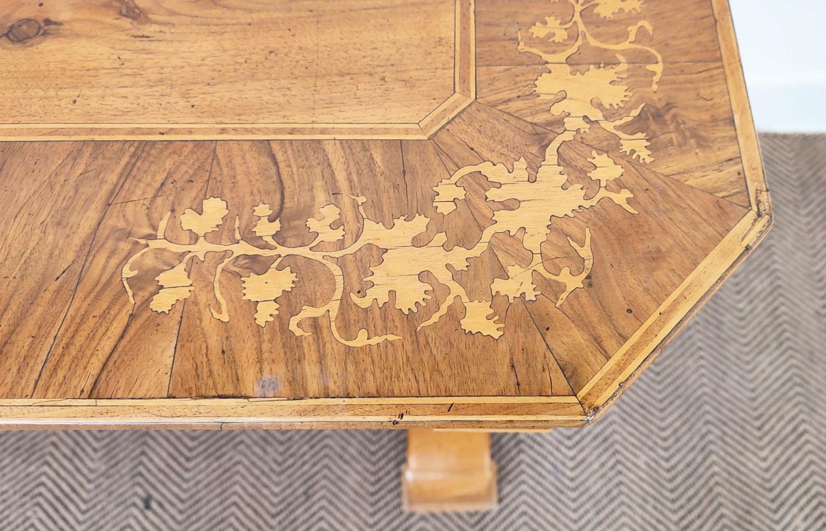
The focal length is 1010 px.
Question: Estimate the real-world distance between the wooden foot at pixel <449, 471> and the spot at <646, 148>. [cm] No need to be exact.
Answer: 38 cm

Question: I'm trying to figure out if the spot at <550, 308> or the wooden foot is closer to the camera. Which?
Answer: the spot at <550, 308>

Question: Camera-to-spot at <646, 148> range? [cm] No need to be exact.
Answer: 77 cm

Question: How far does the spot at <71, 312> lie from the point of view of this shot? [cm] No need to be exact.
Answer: 71 cm

